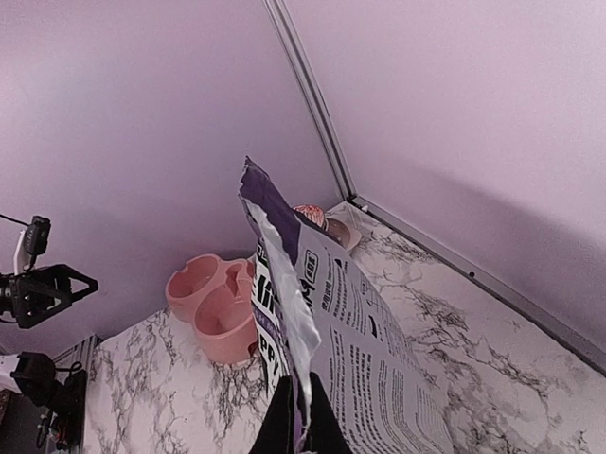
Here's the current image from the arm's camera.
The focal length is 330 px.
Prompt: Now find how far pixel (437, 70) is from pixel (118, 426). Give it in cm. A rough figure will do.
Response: approx. 72 cm

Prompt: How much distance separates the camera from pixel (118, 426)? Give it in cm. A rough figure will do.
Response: approx. 43 cm

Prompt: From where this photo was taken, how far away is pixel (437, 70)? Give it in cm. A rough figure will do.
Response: approx. 34 cm

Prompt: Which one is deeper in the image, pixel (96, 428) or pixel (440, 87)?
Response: pixel (96, 428)

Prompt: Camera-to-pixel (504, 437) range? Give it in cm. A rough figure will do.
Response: approx. 24 cm

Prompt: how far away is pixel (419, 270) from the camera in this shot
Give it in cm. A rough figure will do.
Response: approx. 49 cm

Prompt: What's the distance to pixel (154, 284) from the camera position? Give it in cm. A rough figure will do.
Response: approx. 70 cm

